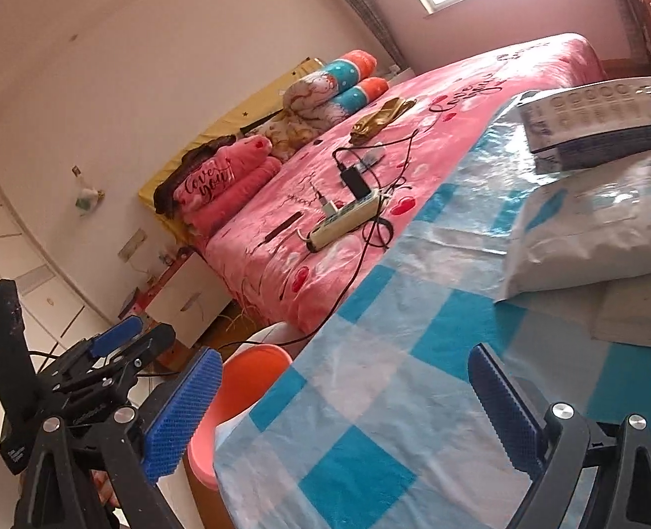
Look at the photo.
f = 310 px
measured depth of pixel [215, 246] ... 1.447 meters
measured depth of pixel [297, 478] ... 0.159 meters
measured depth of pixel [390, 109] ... 1.124 meters
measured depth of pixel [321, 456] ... 0.164 meters
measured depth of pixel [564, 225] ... 0.132 meters
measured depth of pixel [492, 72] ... 0.863 meters
